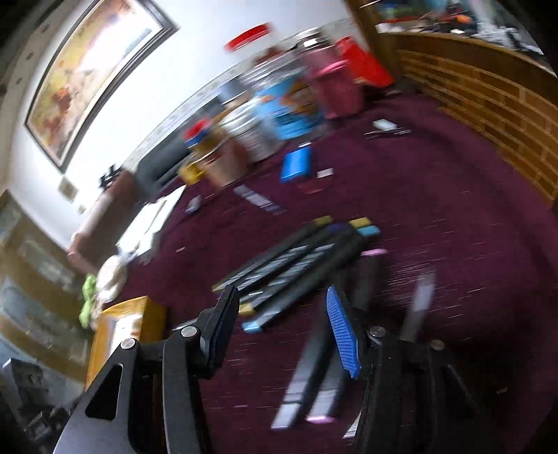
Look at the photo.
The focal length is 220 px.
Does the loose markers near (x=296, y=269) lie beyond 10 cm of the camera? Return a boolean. True
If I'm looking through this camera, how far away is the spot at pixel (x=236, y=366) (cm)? 18.2 cm
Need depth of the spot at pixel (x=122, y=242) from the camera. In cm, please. 56.0 cm
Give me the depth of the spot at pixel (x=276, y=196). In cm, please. 30.8 cm
